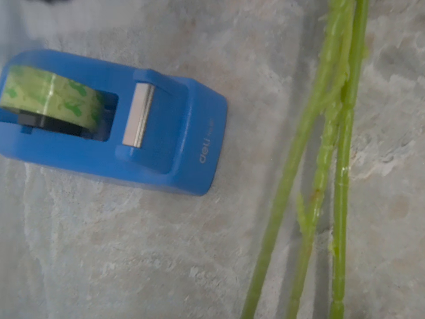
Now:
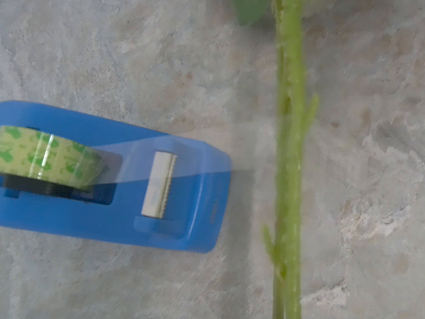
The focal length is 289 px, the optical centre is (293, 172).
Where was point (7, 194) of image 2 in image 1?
[23, 130]
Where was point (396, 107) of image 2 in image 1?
[404, 28]
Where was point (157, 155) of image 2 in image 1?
[138, 86]
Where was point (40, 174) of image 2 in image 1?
[43, 111]
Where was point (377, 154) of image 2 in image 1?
[379, 84]
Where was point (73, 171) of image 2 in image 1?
[71, 107]
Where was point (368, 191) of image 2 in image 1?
[365, 126]
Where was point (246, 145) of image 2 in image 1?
[242, 87]
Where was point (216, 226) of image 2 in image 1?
[208, 167]
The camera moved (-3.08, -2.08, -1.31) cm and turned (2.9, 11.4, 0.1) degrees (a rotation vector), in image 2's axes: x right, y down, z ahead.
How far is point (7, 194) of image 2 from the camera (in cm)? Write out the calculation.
Same point in image 1: (23, 130)
Lens distortion: small
Without the rotation = (23, 130) rotated by (-2.9, -11.4, -0.1) degrees = (-109, 137)
Parallax in x = -109 − 7 = -116 px
Pixels from centre = -109 − 293 = -402 px
Depth = (focal length × move right − pixels from centre × move ahead) / parallax = (289 × (-3.08) − (-402) × (-1.31)) / (-116) = (-890.12 − 526.62) / (-116) = -1416.74 / (-116) = 12.2 cm
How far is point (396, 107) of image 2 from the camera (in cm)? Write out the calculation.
Same point in image 1: (404, 28)
Lens distortion: small, but non-square pixels can throw off triangulation
Depth by eye ≈ 14.8 cm
